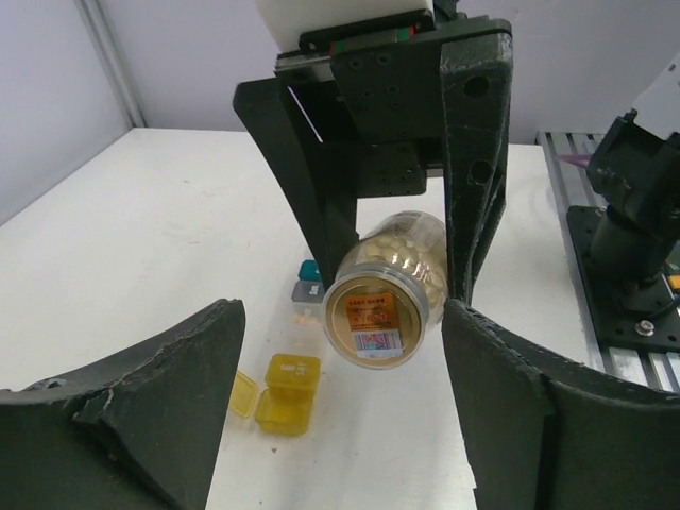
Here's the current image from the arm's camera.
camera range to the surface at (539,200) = 0.511 metres.
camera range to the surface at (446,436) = 0.303 metres.
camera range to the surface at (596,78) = 0.577 metres.
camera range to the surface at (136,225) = 0.530 metres.
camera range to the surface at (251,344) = 0.378 metres.
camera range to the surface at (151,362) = 0.087 metres.
